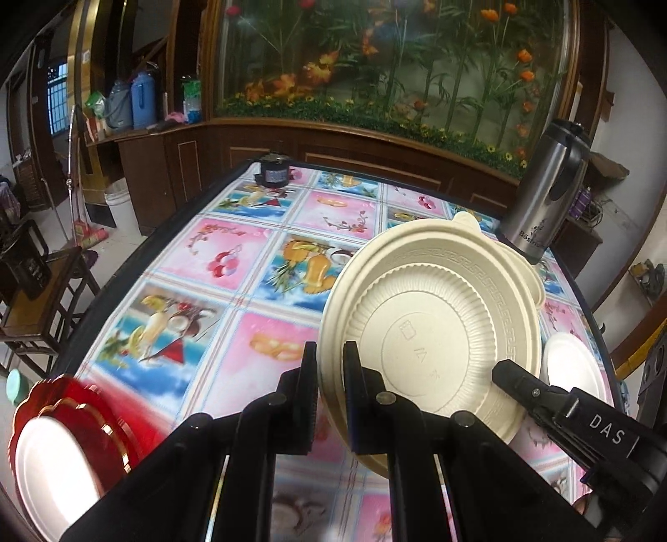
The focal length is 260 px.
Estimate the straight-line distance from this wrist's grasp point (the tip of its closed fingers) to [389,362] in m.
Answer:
0.04

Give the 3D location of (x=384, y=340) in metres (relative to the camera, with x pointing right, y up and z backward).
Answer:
(0.032, -0.034, -0.146)

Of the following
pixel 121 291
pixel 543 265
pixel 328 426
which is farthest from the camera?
pixel 543 265

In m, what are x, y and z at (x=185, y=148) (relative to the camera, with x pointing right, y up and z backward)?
(-0.750, 0.695, -1.044)

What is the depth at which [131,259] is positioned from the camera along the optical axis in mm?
282

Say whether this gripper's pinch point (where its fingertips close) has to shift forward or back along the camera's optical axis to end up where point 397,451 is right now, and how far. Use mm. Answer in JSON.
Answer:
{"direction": "back", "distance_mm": 76}

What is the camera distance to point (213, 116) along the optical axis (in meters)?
1.02

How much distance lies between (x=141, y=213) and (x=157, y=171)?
37.9 cm

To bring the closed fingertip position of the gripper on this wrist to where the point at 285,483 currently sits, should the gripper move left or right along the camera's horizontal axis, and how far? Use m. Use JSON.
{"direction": "left", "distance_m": 0.034}

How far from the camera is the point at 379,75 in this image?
2.812 feet

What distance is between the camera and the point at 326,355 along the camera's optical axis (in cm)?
10.5

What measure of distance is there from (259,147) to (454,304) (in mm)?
1245

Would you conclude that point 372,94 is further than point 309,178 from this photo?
Yes

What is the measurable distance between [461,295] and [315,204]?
1.069ft

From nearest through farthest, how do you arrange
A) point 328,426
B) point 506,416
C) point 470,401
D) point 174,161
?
point 506,416 < point 470,401 < point 328,426 < point 174,161

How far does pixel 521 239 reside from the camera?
39.7 cm

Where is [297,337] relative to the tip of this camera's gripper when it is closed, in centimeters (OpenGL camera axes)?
(-3.2, -1.8, -11.4)

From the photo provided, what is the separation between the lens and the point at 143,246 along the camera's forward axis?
30.3 centimetres

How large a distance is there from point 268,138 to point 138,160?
776mm

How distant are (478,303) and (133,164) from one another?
1655mm

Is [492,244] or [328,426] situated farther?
[328,426]

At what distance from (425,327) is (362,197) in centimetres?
36.9

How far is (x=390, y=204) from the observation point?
0.47 metres

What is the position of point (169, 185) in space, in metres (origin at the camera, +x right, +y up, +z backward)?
(-0.872, 0.528, -1.129)

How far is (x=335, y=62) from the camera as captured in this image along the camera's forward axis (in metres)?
0.82

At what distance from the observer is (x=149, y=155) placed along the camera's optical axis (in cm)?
99.1

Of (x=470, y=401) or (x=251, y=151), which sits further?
(x=251, y=151)
